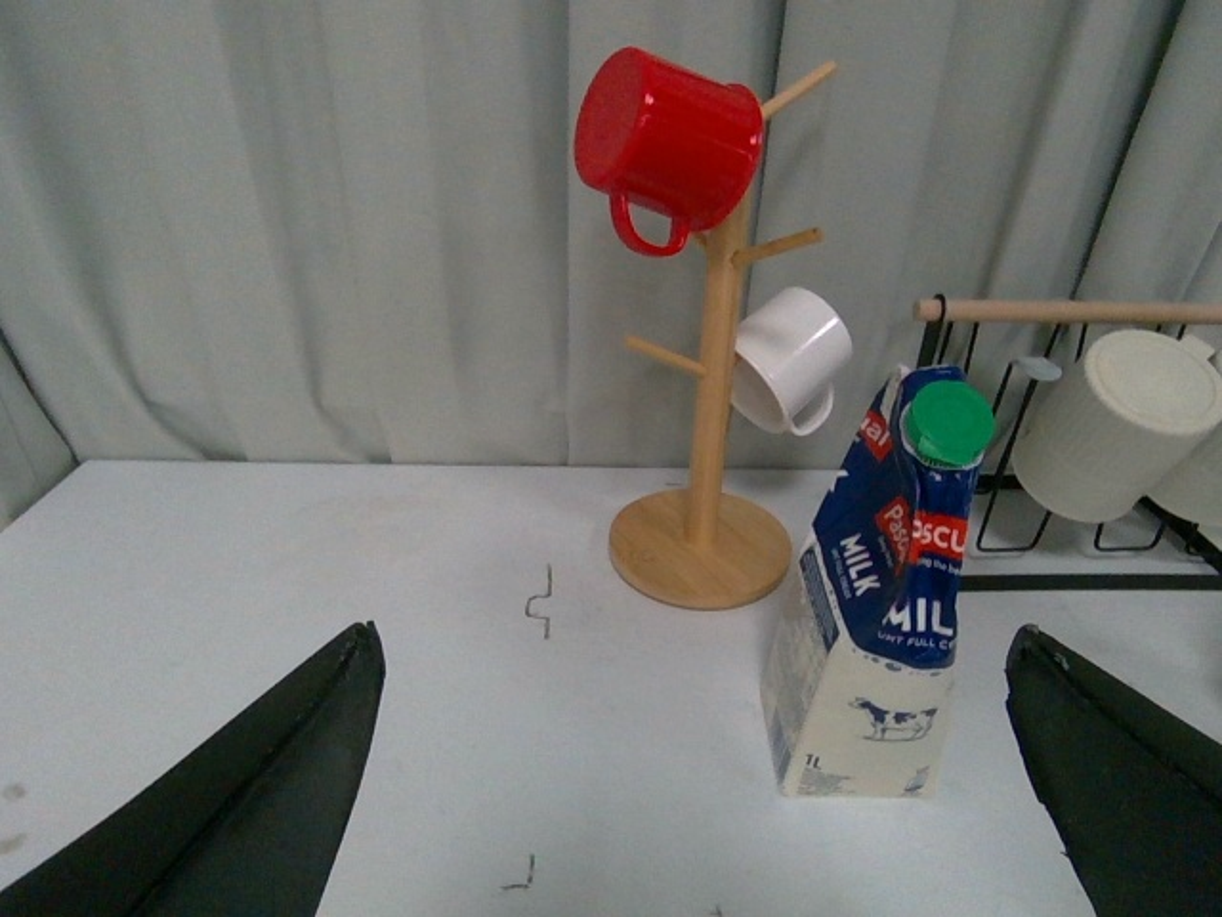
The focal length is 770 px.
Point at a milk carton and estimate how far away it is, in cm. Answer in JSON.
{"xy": [860, 677], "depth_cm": 31.0}
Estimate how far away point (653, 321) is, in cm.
53.0
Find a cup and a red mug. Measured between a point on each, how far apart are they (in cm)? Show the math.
Cup: pixel (795, 344), depth ≈ 45.7 cm
Red mug: pixel (669, 142), depth ≈ 34.3 cm
Difference in the image plane ≈ 11.1 cm
Depth difference = 45.7 − 34.3 = 11.4 cm
Total distance = √(difference in the image plane² + depth difference²) = √(11.1² + 11.4²) = 15.9 cm
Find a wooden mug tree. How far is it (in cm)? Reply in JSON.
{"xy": [697, 545], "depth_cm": 51.7}
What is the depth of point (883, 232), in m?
0.491
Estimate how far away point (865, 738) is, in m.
0.331
